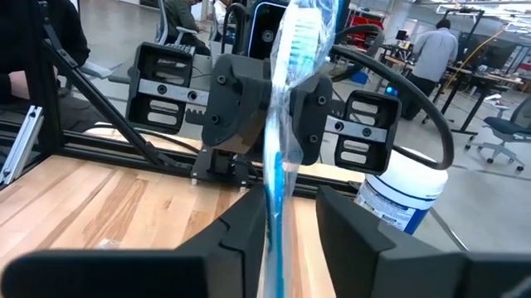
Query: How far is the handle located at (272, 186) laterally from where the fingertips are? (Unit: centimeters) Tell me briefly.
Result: 0.8cm left, approximately.
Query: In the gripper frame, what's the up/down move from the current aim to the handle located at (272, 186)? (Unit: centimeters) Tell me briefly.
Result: Looks like 0.6cm up.
